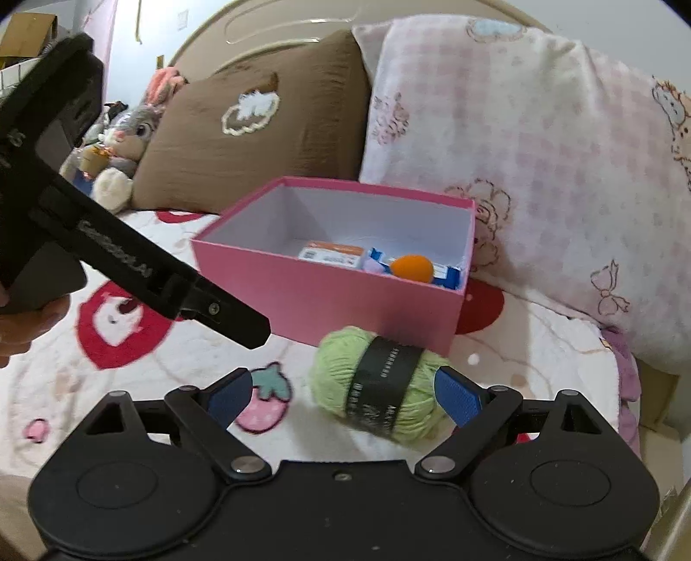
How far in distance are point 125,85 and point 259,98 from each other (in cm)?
137.8

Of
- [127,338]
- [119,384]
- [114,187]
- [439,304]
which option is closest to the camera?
[439,304]

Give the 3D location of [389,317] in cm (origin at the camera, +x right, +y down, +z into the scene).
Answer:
(4.0, 1.4, 26.8)

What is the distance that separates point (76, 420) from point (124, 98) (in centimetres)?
171.2

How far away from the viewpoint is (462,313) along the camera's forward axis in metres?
0.364

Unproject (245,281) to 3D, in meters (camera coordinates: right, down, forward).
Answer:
(-0.097, -0.020, 0.314)

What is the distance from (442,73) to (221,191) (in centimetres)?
43.9

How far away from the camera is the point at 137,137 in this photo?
679 mm

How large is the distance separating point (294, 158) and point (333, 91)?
0.410 feet

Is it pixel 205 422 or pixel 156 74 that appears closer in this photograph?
pixel 205 422

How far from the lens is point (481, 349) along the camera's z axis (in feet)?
1.041

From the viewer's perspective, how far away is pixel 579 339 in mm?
307

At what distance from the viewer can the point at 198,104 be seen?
578mm

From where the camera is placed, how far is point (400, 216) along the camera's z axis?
0.419 m

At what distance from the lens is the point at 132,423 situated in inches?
2.58

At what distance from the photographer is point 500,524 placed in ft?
0.126

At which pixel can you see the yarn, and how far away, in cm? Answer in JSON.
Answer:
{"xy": [378, 386], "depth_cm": 22.8}

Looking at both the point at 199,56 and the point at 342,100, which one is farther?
the point at 199,56

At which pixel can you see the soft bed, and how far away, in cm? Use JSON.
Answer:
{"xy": [129, 375], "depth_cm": 29.6}
